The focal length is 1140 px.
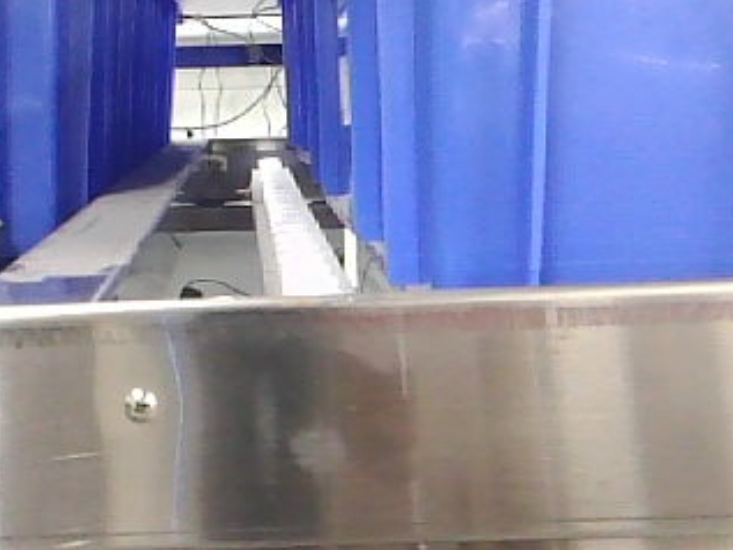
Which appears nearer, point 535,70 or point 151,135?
point 535,70

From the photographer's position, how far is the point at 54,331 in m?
0.277

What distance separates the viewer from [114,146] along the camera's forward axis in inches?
29.30

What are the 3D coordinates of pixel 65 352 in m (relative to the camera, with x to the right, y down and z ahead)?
(-0.074, 0.019, 0.278)

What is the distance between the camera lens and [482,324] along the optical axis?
0.283m

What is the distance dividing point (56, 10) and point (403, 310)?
0.327 meters

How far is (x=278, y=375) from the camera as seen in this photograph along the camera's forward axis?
11.12 inches

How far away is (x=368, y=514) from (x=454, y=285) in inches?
2.93

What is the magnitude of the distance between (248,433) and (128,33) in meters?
0.568

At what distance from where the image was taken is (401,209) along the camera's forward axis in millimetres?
357

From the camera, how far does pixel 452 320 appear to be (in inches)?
11.11

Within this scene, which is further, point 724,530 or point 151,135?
point 151,135

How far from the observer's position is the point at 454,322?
282 millimetres

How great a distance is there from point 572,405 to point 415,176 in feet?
0.288

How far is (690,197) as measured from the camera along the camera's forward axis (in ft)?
1.068

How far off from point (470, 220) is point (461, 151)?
0.065ft

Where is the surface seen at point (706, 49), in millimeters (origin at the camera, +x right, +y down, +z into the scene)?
(88, -59, 320)

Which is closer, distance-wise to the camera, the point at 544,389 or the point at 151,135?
the point at 544,389

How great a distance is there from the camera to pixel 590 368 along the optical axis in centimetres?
29.0

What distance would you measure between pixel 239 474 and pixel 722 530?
12.2 cm

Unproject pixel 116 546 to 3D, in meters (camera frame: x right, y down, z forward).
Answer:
(-0.063, 0.069, 0.284)
